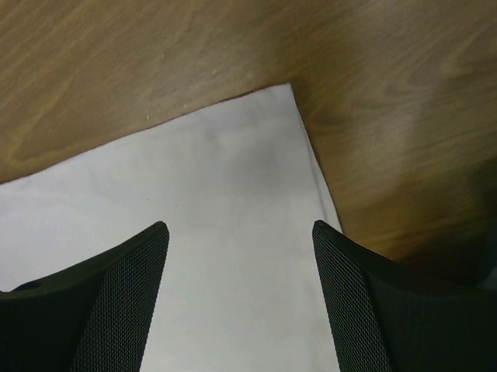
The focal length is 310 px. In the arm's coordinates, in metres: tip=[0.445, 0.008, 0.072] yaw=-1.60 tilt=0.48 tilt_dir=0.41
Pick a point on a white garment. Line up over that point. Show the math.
White garment: at (228, 173)
Where the gripper would land: (259, 181)
Gap right in the image: about -0.021 m
Gap up in the image: about 0.003 m
Image right, in the arm's axes = (cos(yaw), sin(yaw)) = (cos(-1.60), sin(-1.60)) = (-0.029, -1.000)
Image up, in the arm's axes = (-sin(yaw), cos(yaw)) = (1.000, -0.029)
Move = gap right * image right + gap up * image up = -0.021 * (-0.029, -1.000) + 0.003 * (1.000, -0.029) = (0.004, 0.021) m
New position = tip + move = (0.445, 0.008) + (0.004, 0.021) = (0.449, 0.029) m
Length of the move = sqrt(0.004^2 + 0.021^2) = 0.021 m
Lined up before moving (within 0.02 m)? 0.021 >= 0.02, so no
